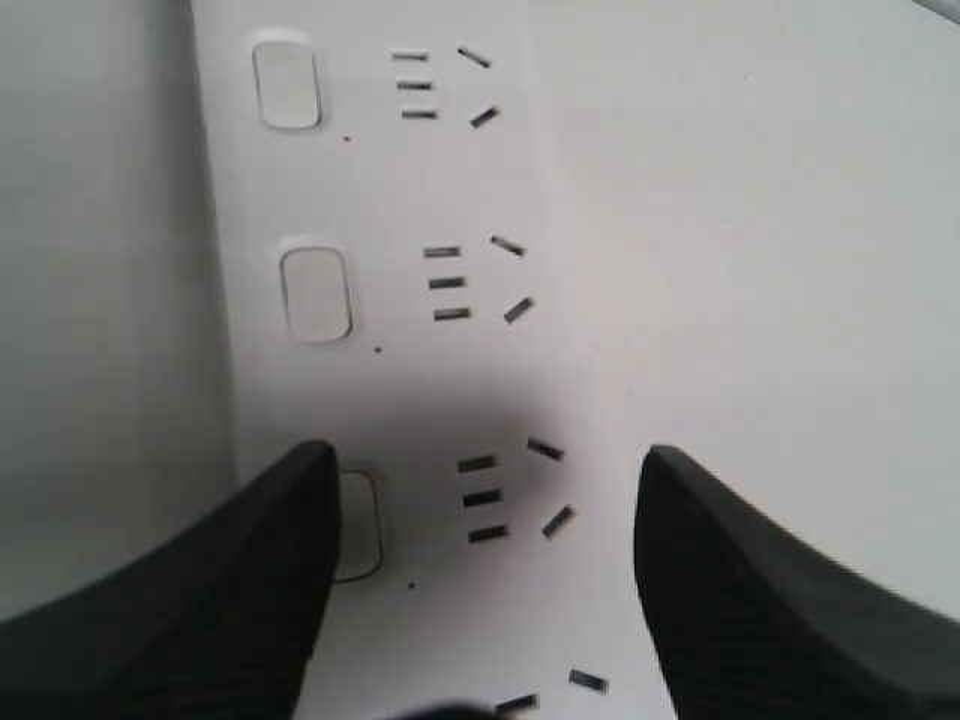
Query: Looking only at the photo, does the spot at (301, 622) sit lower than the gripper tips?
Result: yes
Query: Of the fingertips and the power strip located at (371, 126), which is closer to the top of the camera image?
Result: the power strip located at (371, 126)
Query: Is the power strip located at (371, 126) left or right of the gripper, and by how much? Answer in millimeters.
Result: left by 23 millimeters
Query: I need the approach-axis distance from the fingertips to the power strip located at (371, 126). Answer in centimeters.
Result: 5.6 centimeters
